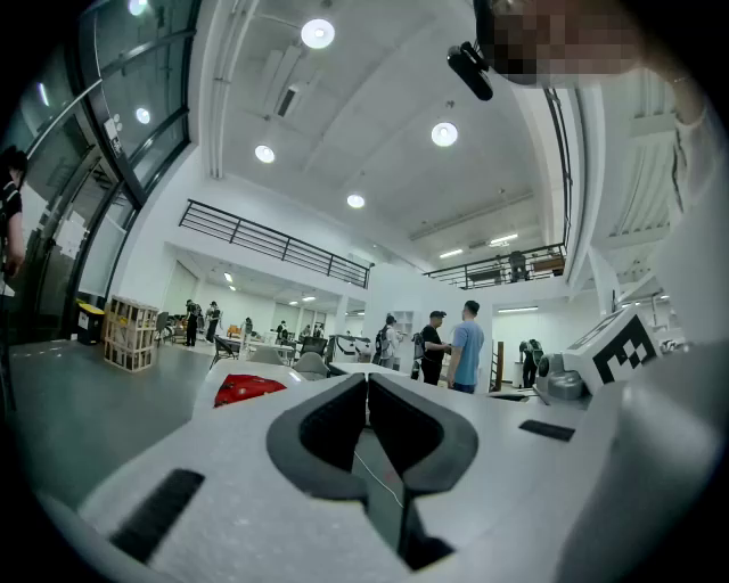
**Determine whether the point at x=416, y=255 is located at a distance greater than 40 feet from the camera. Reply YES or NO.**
NO

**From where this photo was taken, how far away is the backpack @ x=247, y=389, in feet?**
1.7

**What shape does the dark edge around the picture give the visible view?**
Roughly circular, like a fisheye lens

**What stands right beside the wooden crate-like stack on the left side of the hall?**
A black bin with a yellow top stands next to it.

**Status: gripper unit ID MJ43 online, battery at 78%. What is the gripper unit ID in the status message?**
MJ43

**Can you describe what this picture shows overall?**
A wide-angle view from a gripper over a white surface, looking into a large, bright indoor hall where people stand and work beneath a railed upper level.

